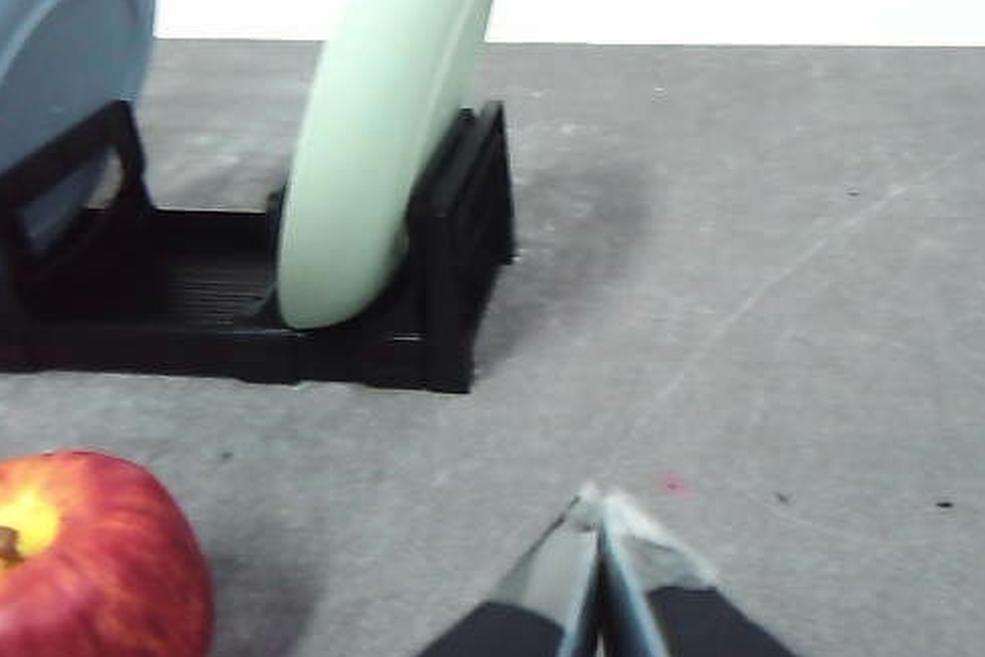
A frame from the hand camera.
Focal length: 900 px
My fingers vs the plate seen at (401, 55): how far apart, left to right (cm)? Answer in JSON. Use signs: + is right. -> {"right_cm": -6.1}
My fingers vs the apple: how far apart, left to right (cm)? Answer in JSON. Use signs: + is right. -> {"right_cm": -11.6}
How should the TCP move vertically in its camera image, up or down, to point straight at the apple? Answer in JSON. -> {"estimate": "down"}
